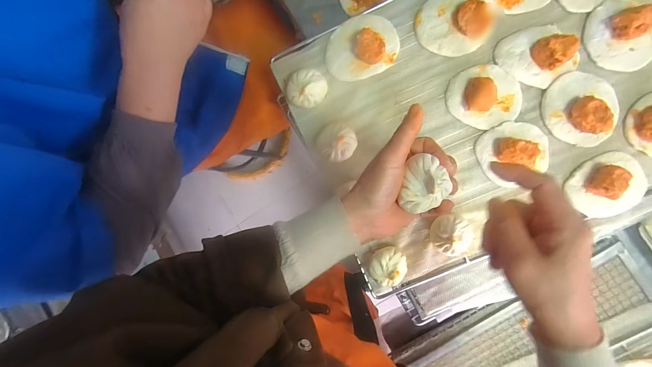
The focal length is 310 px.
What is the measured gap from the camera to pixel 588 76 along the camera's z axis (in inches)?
16.01

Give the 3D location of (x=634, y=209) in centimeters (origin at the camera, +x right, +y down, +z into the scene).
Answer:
(42.8, 3.6, 42.7)

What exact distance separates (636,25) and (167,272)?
590mm

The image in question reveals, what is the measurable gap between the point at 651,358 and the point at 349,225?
0.517m

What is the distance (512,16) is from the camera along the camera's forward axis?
1.366 ft

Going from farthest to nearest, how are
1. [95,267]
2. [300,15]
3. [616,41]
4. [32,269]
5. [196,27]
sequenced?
1. [300,15]
2. [616,41]
3. [196,27]
4. [95,267]
5. [32,269]

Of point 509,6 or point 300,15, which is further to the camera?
point 300,15

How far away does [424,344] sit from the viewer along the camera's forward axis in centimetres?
48.9

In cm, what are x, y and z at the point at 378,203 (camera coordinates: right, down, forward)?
(4.8, 1.9, 28.0)

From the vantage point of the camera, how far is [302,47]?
1.473 ft

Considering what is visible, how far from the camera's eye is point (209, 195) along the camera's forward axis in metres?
1.229

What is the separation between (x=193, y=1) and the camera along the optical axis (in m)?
0.349

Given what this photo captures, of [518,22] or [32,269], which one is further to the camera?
[518,22]

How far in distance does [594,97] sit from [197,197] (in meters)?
1.203

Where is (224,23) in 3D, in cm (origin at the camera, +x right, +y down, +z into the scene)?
(-20.3, -31.9, 61.5)

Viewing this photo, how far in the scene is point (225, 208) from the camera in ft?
4.080

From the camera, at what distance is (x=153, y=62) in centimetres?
33.0

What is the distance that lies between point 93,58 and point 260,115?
0.939 feet

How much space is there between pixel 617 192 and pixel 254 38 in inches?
25.48

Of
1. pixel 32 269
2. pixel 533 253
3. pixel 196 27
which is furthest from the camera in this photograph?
pixel 196 27

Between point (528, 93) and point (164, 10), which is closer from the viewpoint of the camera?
point (164, 10)

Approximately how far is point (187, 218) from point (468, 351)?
3.551 ft

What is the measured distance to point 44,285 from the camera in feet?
0.914
